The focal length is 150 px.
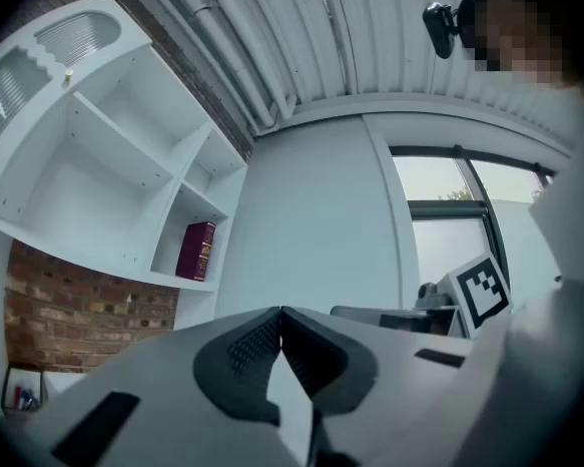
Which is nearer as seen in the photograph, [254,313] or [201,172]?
[254,313]

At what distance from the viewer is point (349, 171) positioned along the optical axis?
94.5 cm

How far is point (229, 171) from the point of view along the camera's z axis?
0.757 m

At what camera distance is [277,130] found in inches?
54.20

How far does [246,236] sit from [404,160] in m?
1.471

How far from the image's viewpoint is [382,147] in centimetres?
91.4

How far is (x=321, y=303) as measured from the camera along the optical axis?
70.4 centimetres

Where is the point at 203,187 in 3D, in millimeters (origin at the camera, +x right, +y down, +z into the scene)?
(-488, -257, 744)

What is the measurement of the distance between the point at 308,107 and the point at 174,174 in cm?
133.9

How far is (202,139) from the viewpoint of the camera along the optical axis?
0.467 metres

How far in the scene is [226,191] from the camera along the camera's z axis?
0.698m

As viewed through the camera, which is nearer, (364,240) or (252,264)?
(364,240)

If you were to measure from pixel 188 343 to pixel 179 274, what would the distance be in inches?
23.16

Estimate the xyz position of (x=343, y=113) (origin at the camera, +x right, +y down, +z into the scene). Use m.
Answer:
(0.461, -1.043, 1.096)

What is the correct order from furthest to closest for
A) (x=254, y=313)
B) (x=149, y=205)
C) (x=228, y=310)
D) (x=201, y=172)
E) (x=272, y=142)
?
(x=272, y=142) > (x=228, y=310) > (x=201, y=172) > (x=149, y=205) > (x=254, y=313)

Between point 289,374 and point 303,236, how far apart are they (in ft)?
2.340

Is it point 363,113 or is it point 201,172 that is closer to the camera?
point 201,172

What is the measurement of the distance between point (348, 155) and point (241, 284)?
44.52 inches

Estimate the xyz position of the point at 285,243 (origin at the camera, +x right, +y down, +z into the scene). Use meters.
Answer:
(-0.035, 0.056, 0.880)

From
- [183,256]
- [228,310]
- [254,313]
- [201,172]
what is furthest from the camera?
[228,310]

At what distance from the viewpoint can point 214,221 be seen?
64.5cm

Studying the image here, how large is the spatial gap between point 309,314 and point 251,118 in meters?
1.411

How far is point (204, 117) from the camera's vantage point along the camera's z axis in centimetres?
46.7
